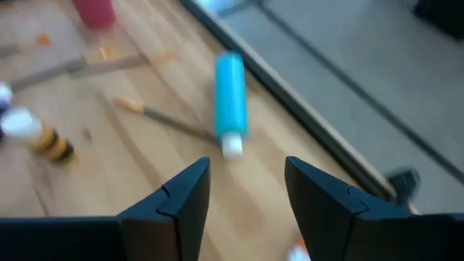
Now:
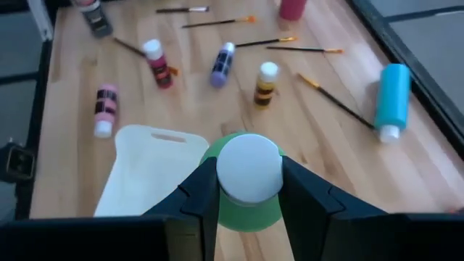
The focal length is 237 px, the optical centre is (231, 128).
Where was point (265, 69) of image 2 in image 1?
[8, 126]
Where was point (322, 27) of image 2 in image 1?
[144, 29]
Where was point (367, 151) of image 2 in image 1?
[216, 174]
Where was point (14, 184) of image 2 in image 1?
out of view
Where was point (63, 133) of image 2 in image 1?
out of view
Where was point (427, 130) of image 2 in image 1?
[278, 122]
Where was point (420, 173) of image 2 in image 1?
[280, 179]
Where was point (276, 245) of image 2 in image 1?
out of view
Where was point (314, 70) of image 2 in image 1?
[137, 88]
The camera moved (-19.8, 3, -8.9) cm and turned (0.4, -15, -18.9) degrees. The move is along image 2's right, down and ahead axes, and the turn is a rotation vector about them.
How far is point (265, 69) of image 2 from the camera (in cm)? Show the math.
Match in image 1: (8, 126)
Lens distortion: small
Corrected for the turn = (8, 126) rotated by (-0.4, 15, 18.9) degrees = (113, 77)
Disparity in x = 113 - 265 = -152 px
Pixels from centre = 113 - 231 = -118 px
Depth = (focal length * move right - pixels from centre * move ahead) / disparity = (237 * (-19.8) - (-118) * (-8.9)) / (-152) = (-4692.6 - 1050.2) / (-152) = -5742.8 / (-152) = 37.8 cm
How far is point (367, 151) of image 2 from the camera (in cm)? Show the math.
Match in image 1: (216, 174)
Lens distortion: small
Corrected for the turn = (216, 174) rotated by (-0.4, 15, 18.9) degrees = (263, 179)
Disparity in x = 263 - 367 = -104 px
Pixels from centre = 263 - 231 = 32 px
Depth = (focal length * move right - pixels from centre * move ahead) / disparity = (237 * (-19.8) - 32 * (-8.9)) / (-104) = (-4692.6 - (-284.8)) / (-104) = -4407.8 / (-104) = 42.4 cm
